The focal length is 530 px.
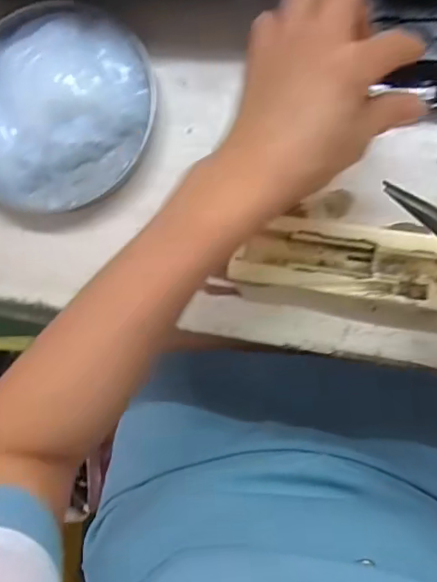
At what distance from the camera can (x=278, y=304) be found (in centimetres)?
36.1

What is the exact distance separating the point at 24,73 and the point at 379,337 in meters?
0.30

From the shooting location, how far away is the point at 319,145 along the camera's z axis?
25.0 centimetres

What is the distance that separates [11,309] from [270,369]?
232mm

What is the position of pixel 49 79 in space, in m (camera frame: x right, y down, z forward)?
(-0.116, -0.145, 0.365)

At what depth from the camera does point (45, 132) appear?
1.206ft

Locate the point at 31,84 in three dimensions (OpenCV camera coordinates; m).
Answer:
(-0.130, -0.143, 0.367)

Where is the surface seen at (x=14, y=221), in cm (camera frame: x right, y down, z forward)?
(-14.9, -5.0, 38.3)

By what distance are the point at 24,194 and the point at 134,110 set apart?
0.322 ft

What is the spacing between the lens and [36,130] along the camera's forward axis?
367 millimetres

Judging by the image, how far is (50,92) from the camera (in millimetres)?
365

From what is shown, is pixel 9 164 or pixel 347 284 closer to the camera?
pixel 347 284

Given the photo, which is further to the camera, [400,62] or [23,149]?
[23,149]

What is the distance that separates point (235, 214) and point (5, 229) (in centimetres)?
20.9

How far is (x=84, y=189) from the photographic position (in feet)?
1.25

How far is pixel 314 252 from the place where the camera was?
0.35 m

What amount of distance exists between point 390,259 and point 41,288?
0.798ft

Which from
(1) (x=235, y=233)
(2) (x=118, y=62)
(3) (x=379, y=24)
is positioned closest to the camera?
(1) (x=235, y=233)

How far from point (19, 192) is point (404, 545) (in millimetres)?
339

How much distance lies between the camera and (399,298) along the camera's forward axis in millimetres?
330

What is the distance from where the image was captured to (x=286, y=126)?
24.9cm

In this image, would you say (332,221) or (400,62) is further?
(332,221)

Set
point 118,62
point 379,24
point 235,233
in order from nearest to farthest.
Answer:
point 235,233 → point 379,24 → point 118,62
